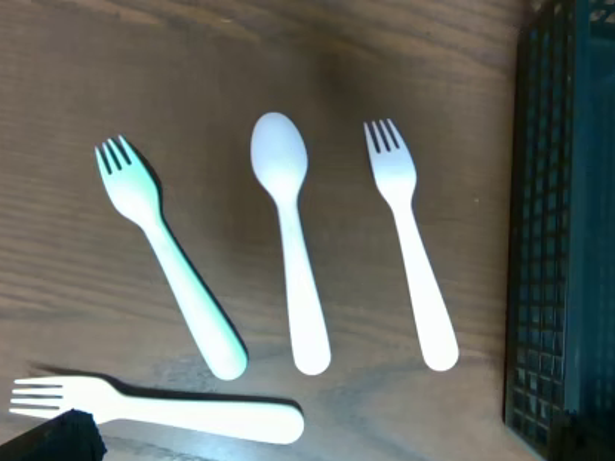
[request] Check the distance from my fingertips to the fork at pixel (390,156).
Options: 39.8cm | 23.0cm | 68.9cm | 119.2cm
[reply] 23.0cm
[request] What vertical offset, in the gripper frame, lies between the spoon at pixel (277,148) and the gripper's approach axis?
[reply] 0.9cm up
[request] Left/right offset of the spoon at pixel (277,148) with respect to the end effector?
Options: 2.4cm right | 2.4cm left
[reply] 2.4cm left
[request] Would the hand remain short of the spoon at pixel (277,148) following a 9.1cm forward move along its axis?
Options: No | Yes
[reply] Yes
